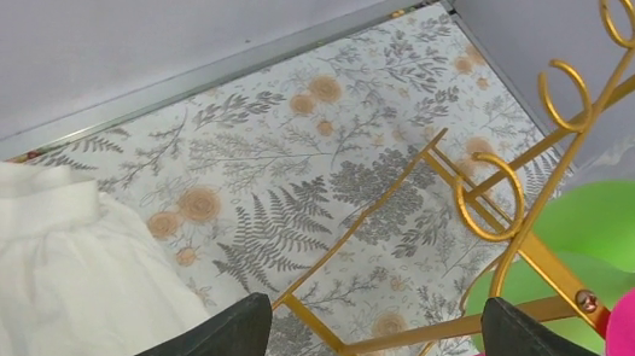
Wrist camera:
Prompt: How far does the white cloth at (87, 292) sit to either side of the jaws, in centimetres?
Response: 23.0 centimetres to the left.

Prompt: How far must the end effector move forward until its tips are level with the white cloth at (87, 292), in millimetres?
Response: Approx. 127 millimetres.

